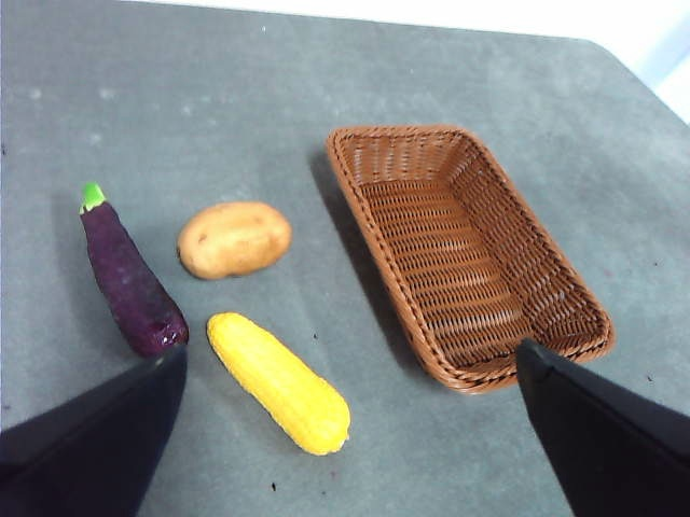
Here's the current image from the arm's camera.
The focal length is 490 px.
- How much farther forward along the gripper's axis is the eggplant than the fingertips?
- ~21.8 centimetres
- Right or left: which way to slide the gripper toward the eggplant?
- left
